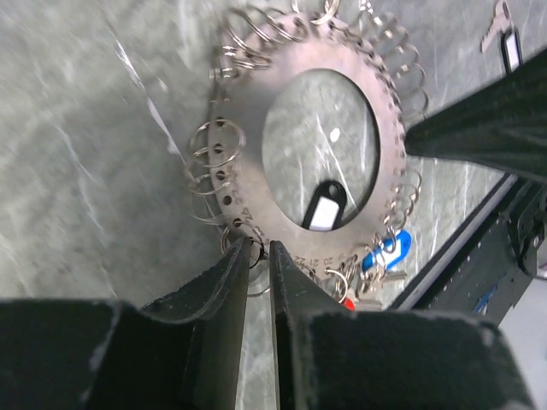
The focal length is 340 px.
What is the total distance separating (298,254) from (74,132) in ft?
0.383

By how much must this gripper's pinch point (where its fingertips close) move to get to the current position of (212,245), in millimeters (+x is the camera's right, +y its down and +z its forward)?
(-22, 0, 6)

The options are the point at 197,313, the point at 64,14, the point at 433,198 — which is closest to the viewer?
the point at 197,313

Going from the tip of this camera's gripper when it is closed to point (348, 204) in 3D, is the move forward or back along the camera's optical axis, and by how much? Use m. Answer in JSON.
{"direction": "forward", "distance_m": 0.053}

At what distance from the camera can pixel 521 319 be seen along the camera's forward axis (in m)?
0.394

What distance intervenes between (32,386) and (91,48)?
0.122 meters

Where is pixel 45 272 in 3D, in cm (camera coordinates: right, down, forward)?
(-8.1, 2.4, 11.9)

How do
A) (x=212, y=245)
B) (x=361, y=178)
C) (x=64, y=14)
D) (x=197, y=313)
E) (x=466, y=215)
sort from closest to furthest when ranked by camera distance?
(x=197, y=313)
(x=64, y=14)
(x=212, y=245)
(x=361, y=178)
(x=466, y=215)

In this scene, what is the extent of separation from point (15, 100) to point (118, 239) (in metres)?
0.058

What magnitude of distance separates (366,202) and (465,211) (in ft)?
0.435

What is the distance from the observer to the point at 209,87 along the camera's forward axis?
144 mm

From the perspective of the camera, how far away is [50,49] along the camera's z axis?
0.364 feet

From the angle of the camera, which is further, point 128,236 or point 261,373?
point 261,373

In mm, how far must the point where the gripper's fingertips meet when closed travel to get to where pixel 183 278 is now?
37

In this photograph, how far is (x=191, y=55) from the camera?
0.137 meters

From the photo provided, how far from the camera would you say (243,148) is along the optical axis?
0.155m

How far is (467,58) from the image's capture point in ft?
0.840

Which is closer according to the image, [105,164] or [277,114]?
[105,164]

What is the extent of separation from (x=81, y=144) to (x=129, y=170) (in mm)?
19

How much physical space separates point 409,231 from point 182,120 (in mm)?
182

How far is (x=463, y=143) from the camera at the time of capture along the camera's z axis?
138 mm

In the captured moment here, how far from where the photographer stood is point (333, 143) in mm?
189

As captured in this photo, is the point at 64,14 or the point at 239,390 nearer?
the point at 64,14

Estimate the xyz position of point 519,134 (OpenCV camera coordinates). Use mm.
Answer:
(95, -28, 127)

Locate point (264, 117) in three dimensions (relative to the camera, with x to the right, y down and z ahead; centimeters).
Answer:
(-0.4, -4.3, 16.0)

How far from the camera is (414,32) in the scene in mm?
216

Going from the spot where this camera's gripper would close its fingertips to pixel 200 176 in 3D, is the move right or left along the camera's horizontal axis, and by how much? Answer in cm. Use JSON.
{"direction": "left", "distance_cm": 2.6}
